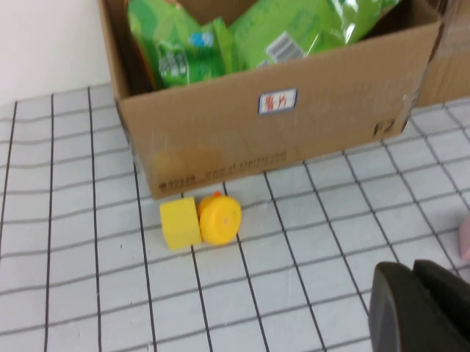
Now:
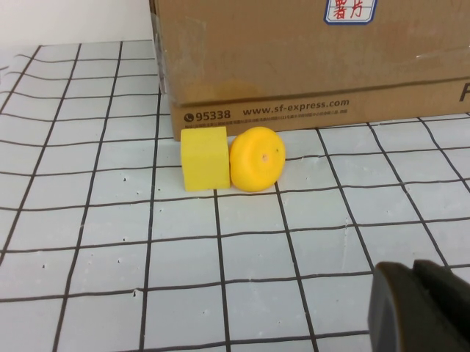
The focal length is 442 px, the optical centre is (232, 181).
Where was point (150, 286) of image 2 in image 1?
[157, 339]
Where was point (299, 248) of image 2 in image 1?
[258, 291]
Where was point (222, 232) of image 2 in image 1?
[202, 285]
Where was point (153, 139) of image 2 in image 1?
[136, 201]
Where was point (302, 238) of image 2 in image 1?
[259, 282]
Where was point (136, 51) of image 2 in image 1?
[103, 99]
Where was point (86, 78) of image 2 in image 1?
[66, 137]
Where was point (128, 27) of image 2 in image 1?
[91, 76]
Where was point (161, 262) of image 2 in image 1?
[162, 318]
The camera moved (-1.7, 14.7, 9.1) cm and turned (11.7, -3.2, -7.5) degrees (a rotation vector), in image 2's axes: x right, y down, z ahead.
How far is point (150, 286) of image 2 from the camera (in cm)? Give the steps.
Same point in image 1: (157, 339)
Lens distortion: small
Without the rotation = (157, 339) rotated by (-11.7, 3.2, 7.5) degrees = (148, 437)
Parallax in y = 437 − 286 = 151 px
Pixels from centre = 437 − 181 = 256 px
Depth = (focal length × move down − pixels from centre × move ahead) ÷ parallax = (442 × 14.7 − 256 × 9.1) ÷ 151 = (6497.4 − 2329.6) ÷ 151 = 4167.8 ÷ 151 = 27.6 cm
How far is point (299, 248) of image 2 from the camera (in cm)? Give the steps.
Same point in image 1: (258, 291)
Lens distortion: small
Without the rotation = (258, 291) rotated by (-11.7, 3.2, 7.5) degrees = (264, 398)
Parallax in y = 398 − 248 = 150 px
Pixels from centre = 398 − 181 = 217 px
Depth = (focal length × move down − pixels from centre × move ahead) ÷ parallax = (442 × 14.7 − 217 × 9.1) ÷ 150 = (6497.4 − 1974.7) ÷ 150 = 4522.7 ÷ 150 = 30.2 cm
